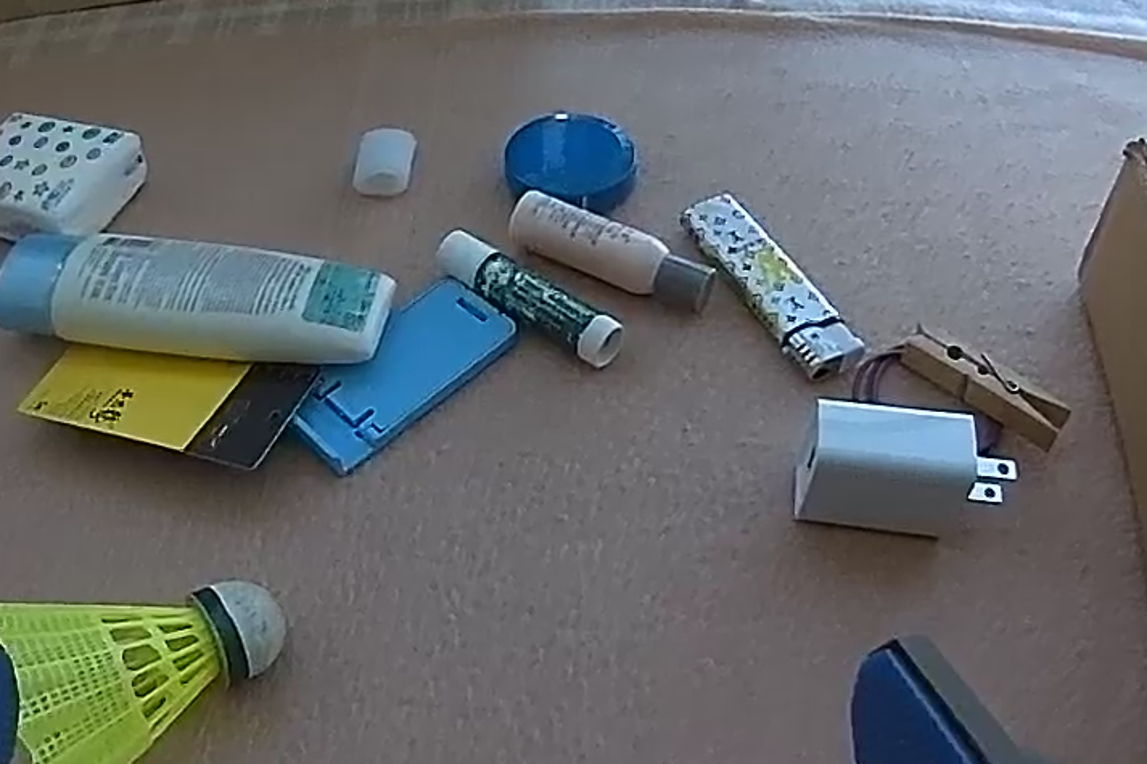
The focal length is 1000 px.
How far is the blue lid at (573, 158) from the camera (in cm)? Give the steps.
Physical span: about 5.2 cm
Opposite edges: (504, 141), (637, 174)
Span in pixels = sqrt((637 - 504)^2 + (174 - 141)^2) = 137 px
Depth = focal length * physical span / span in pixels = 1000 * 5.2 / 137 = 38.0 cm
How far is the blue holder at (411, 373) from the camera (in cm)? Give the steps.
Physical span: about 7.7 cm
Opposite edges: (309, 451), (487, 302)
Span in pixels = sqrt((487 - 309)^2 + (451 - 302)^2) = 232 px
Depth = focal length * physical span / span in pixels = 1000 * 7.7 / 232 = 33.2 cm
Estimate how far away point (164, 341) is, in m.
0.32
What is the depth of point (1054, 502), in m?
0.26
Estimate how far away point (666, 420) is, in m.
0.30
